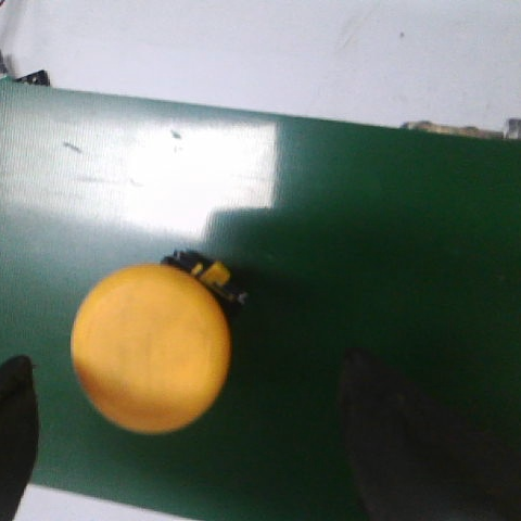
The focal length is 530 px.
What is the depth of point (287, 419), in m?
0.192
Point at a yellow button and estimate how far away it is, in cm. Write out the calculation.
Pixel: (151, 333)
Edge pixels: (150, 265), (150, 432)
Size in the image = 432 − 265 = 167 px
Real size ≈ 3.8 cm
Distance from the camera = focal length × real size ÷ size in the image = 530 × 3.8 ÷ 167 = 12.1 cm
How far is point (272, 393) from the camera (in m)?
0.193
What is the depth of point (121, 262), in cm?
20.0
